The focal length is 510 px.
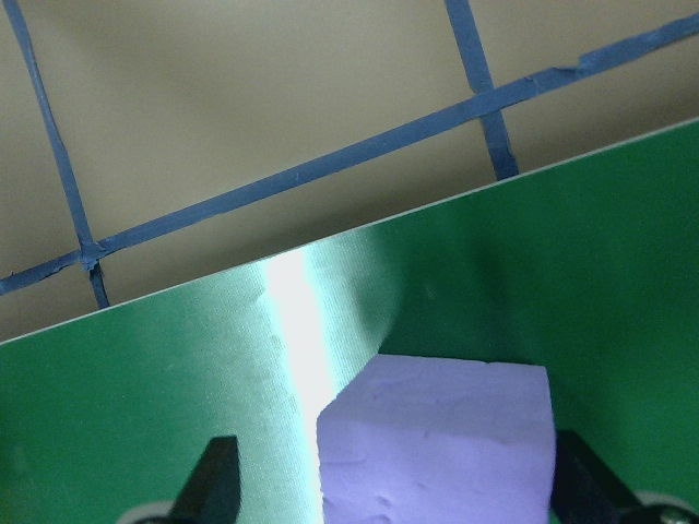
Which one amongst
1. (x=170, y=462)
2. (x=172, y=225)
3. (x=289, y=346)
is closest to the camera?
(x=289, y=346)

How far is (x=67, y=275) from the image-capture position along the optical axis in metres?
0.316

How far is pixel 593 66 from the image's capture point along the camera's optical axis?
0.720ft

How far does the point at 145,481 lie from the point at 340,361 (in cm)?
11.2

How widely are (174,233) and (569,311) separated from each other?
0.215 meters

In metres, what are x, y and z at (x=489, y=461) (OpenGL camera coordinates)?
(0.034, -0.050, -0.125)

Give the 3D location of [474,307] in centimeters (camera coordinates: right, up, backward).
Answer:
(4.3, -1.6, -17.9)

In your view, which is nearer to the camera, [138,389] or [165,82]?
[138,389]

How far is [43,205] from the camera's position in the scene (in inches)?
12.47

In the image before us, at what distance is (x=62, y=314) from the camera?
32.1 cm

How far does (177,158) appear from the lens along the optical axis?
285 millimetres

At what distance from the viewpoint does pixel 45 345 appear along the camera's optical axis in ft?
0.776

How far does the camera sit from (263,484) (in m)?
0.210

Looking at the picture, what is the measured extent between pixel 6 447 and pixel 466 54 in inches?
11.65

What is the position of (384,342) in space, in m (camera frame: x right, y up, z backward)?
(0.012, -0.030, -0.190)

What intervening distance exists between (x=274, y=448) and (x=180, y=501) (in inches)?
3.89

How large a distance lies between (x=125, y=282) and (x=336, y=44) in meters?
0.184

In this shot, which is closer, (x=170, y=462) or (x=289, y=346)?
(x=289, y=346)

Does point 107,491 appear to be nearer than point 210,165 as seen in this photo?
Yes

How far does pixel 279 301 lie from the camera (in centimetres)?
20.1

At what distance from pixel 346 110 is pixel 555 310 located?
0.143 metres

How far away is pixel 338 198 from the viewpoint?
0.260 metres

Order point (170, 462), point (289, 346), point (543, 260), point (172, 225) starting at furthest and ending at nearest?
point (172, 225)
point (170, 462)
point (289, 346)
point (543, 260)
